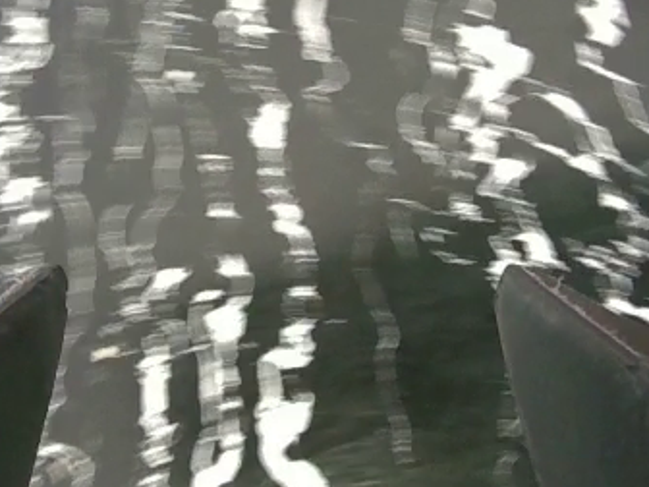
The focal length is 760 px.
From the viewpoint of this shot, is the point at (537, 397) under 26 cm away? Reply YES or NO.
YES
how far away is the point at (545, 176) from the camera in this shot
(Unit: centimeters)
Estimated at 33.6 cm.
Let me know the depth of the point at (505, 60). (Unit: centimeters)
Around 36.1 cm.
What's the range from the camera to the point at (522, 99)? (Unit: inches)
The depth is 13.9 in.
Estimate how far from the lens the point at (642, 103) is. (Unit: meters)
Somewhere near 0.327 m.
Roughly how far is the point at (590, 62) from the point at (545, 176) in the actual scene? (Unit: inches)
About 2.3 in, straight-line.
